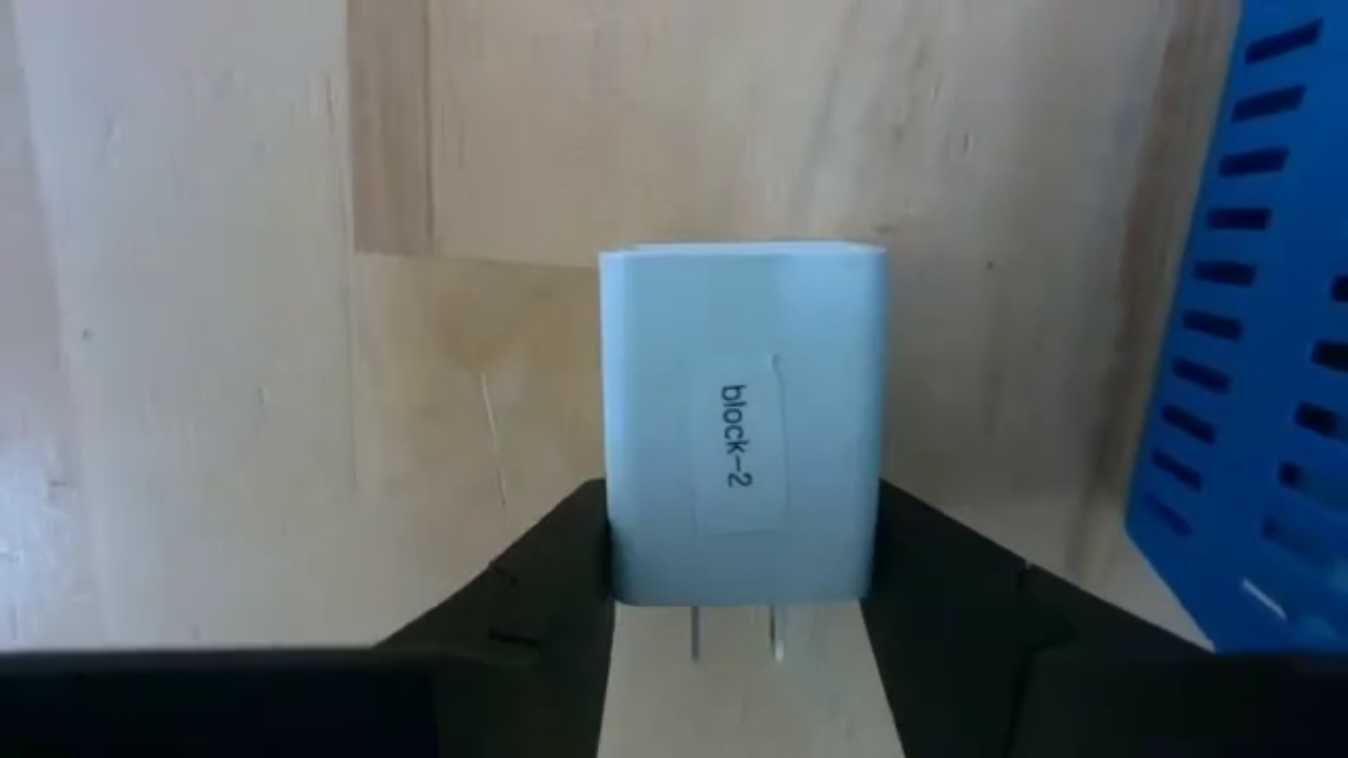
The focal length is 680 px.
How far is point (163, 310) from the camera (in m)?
0.100
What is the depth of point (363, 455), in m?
0.107
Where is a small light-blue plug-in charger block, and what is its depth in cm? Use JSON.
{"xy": [742, 318], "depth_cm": 8.1}
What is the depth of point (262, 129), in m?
0.094
